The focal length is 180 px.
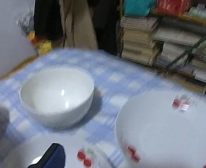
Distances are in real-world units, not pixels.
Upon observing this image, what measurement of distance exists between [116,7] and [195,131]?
0.96 metres

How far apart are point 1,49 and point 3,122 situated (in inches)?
37.60

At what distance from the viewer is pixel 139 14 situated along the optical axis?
90.3 centimetres

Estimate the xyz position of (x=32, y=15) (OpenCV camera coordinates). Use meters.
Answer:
(-0.479, -0.443, 1.068)

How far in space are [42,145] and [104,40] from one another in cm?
97.7

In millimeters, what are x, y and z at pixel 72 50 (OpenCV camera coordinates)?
(-99, -105, 569)

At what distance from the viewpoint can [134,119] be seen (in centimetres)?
29.9

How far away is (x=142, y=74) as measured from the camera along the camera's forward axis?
424 millimetres

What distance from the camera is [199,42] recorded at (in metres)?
0.75

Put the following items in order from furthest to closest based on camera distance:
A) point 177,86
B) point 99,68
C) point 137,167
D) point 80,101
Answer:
1. point 99,68
2. point 177,86
3. point 80,101
4. point 137,167

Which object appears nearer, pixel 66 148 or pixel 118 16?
pixel 66 148

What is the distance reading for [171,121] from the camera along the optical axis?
0.30m

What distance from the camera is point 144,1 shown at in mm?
843

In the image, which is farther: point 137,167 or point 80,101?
point 80,101

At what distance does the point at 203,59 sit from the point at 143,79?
67.1 cm

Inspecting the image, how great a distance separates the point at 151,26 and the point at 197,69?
1.177 feet

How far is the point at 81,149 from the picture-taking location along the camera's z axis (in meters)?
0.25

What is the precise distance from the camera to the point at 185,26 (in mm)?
861

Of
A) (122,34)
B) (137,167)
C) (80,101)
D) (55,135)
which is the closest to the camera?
(137,167)

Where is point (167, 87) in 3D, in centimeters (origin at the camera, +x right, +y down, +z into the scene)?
(14.1, 0.7, 37.9)

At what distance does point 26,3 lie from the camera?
3.544 feet

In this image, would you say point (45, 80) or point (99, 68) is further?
point (99, 68)

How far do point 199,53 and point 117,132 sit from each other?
2.632 ft
